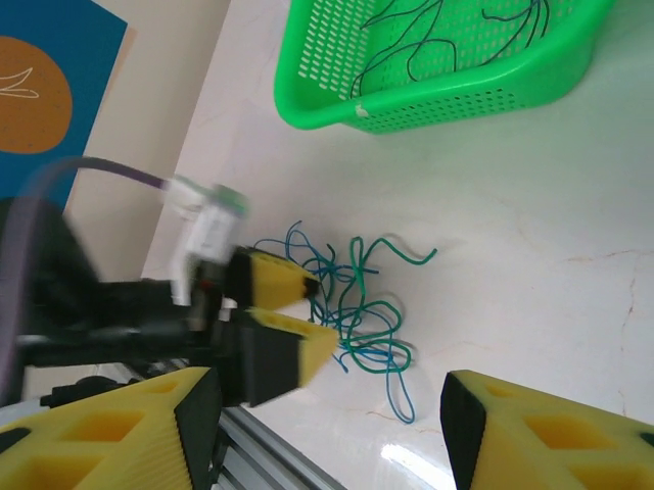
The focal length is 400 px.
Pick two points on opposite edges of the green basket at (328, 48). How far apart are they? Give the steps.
Real span ≈ 24.3 cm
Opposite edges: (278, 66), (587, 66)
Apparent span = 587 - 278 = 309 px
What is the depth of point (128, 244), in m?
0.717
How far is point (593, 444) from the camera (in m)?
0.063
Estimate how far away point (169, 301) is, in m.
0.261
